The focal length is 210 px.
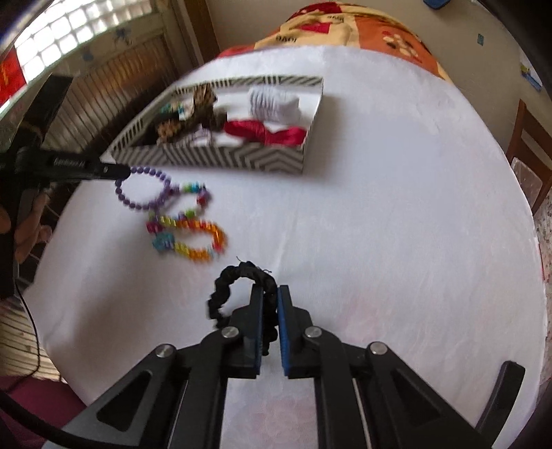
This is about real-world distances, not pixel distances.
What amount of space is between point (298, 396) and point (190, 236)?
0.17m

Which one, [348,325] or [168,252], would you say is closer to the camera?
[348,325]

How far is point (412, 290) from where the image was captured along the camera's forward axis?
0.14m

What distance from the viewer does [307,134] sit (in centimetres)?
20.6

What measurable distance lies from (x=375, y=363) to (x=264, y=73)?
0.48 m

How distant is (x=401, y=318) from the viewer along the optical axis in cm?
13.7

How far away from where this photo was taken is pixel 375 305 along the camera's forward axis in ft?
0.48

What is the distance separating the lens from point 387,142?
232mm

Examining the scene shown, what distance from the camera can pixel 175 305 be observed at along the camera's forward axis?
0.552ft

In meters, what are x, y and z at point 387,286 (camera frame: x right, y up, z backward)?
(0.099, -0.042, -0.151)

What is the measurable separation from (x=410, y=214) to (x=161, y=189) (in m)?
0.29

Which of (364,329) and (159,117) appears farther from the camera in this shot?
(159,117)

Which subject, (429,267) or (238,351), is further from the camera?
(429,267)

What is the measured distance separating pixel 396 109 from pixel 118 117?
26.82 inches

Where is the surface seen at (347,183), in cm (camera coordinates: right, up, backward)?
(8.4, 5.5, -20.6)

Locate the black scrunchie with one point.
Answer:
(238, 276)

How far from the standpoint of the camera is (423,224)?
171mm

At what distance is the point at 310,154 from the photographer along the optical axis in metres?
0.23
